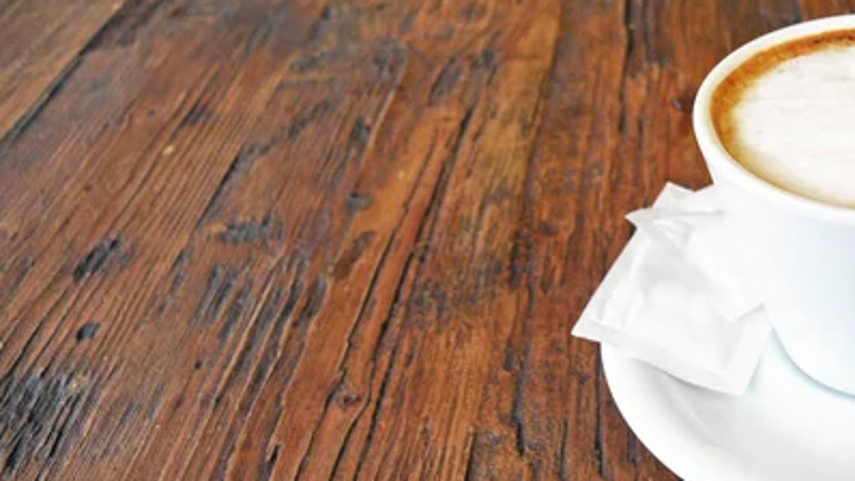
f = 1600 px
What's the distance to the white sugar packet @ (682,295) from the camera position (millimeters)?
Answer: 444 millimeters.
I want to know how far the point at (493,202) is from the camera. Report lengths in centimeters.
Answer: 51.0 centimeters.
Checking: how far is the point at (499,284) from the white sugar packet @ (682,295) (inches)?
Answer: 2.4 inches.
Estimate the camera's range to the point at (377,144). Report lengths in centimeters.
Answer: 54.3 centimeters.
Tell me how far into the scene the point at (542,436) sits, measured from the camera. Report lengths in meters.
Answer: 0.417 meters.
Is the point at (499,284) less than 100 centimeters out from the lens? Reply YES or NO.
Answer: YES.
